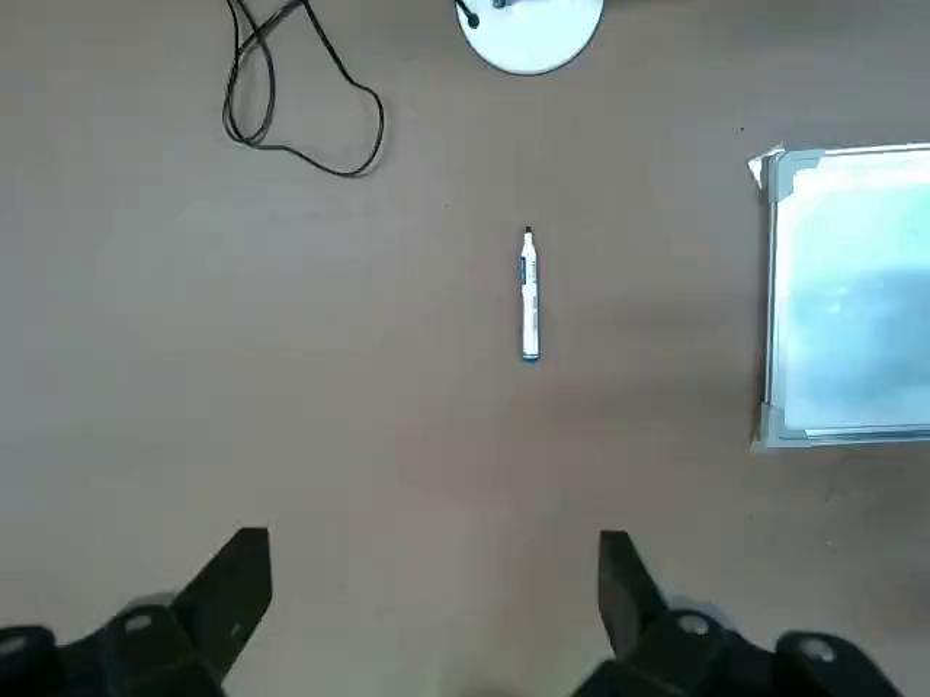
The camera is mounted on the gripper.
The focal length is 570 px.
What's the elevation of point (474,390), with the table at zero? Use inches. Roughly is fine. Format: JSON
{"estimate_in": 0}

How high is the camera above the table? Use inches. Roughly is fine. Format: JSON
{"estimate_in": 23}

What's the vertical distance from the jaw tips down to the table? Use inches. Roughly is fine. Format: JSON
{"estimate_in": 17}

